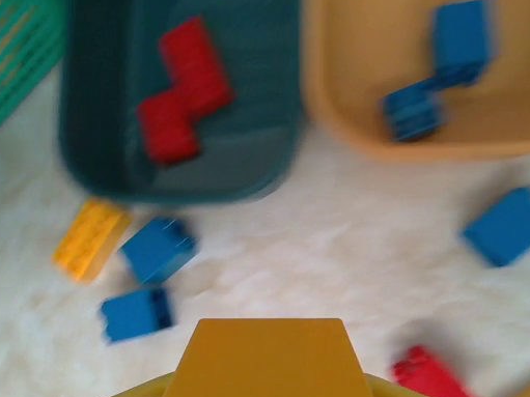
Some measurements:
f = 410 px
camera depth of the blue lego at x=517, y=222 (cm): 23.4
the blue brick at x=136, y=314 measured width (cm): 3.0
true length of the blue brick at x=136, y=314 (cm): 4.5
